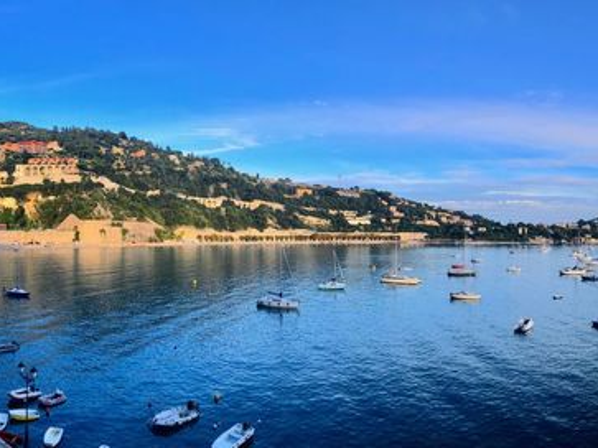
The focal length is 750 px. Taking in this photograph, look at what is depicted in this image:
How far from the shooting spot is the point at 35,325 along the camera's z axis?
55921 mm

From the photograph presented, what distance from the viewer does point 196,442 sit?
2815 centimetres

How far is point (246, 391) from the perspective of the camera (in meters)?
36.2

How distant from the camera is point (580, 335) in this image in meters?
50.8

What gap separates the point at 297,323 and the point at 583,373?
2607 centimetres

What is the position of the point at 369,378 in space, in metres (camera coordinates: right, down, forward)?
(3.64, 7.85, 37.96)

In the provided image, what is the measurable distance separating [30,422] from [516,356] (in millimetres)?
26433

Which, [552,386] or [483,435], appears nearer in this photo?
[483,435]

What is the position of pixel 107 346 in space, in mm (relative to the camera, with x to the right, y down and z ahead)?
(-11612, 7537, 47644)

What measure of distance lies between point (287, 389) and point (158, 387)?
611cm

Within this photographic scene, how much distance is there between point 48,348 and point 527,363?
28.5 metres

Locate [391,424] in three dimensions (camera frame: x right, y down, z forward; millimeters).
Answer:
(3698, 7985, 29617)

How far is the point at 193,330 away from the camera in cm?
5474

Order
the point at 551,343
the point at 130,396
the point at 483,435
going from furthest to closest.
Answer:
the point at 551,343
the point at 130,396
the point at 483,435

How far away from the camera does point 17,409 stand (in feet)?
103

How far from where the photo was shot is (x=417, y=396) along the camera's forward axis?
33.9 meters

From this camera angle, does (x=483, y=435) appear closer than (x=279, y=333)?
Yes

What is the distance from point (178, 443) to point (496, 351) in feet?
77.6

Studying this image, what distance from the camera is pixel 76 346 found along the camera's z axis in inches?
1876

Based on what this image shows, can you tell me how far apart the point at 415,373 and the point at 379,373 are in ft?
6.30

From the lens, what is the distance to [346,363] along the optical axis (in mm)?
42345

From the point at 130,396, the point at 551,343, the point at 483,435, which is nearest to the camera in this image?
the point at 483,435
